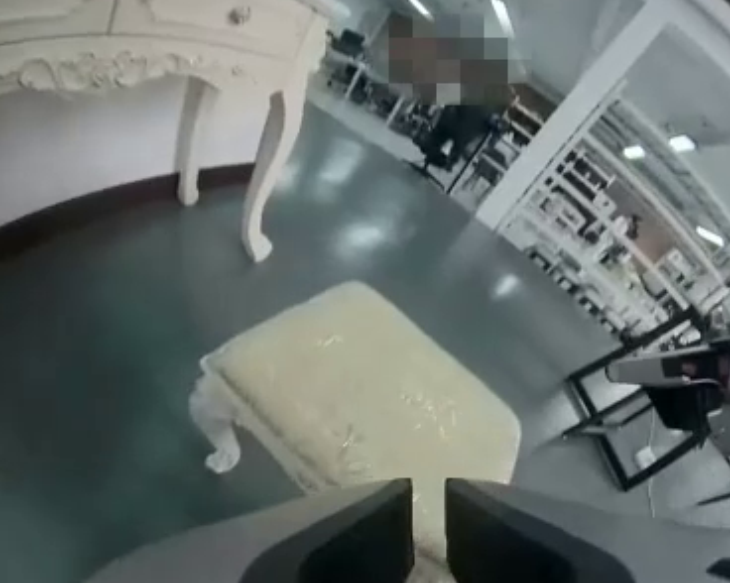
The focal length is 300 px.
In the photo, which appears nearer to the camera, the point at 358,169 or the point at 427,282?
the point at 427,282

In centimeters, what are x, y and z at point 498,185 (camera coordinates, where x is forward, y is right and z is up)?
(235.6, 109.3, 93.7)

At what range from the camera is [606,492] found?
855mm

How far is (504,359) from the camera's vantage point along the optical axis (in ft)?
4.053

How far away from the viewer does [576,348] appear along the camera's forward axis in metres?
1.686

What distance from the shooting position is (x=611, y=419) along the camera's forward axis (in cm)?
112.6

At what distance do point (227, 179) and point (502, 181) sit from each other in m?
2.068

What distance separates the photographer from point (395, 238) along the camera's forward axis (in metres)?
1.580

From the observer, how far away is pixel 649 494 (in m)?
0.918

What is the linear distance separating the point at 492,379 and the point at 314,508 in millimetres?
1184

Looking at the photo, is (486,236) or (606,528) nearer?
(606,528)

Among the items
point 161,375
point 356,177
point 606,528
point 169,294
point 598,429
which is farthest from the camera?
point 356,177

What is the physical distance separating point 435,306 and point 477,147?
7.546 ft

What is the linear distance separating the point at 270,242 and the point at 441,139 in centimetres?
252.8

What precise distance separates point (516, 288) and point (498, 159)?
7.256ft

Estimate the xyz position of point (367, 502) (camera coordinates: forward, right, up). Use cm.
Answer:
(8.0, -0.2, -6.5)

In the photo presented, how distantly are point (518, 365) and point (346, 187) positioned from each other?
53.71 inches

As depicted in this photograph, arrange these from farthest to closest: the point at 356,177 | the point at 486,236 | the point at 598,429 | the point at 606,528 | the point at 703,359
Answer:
the point at 486,236 > the point at 356,177 > the point at 598,429 > the point at 703,359 > the point at 606,528

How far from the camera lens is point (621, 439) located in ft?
3.648

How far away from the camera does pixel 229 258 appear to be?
3.236 ft

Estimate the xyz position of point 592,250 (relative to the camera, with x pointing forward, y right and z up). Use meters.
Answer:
(2.467, 2.212, 0.484)

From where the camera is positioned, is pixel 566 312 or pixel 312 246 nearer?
pixel 312 246

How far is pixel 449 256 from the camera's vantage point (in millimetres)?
1715
